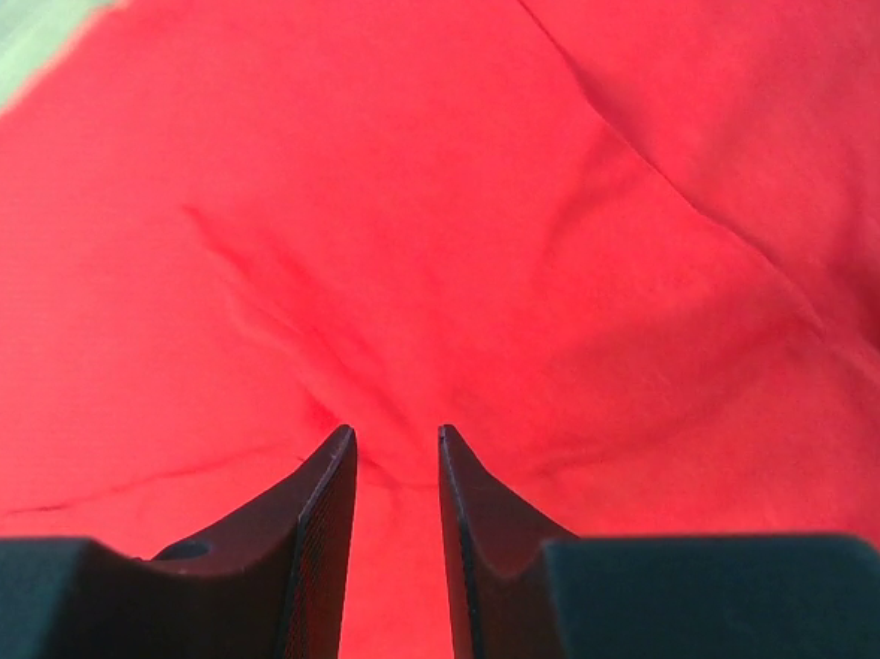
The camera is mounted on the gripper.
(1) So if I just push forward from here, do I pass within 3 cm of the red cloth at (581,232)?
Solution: no
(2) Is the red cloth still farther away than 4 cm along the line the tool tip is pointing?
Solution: yes
